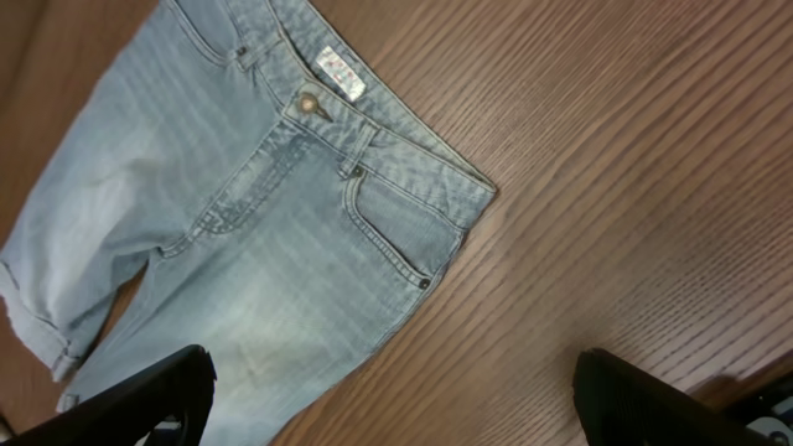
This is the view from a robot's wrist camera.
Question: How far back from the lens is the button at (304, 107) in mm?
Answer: about 365 mm

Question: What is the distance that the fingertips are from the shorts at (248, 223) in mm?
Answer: about 336 mm

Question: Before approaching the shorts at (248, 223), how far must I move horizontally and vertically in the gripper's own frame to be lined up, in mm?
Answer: 145 mm left and 96 mm down

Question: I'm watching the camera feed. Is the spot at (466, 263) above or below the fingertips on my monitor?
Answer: above

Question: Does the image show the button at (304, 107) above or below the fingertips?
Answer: above

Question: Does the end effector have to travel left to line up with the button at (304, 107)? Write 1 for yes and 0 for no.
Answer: 1

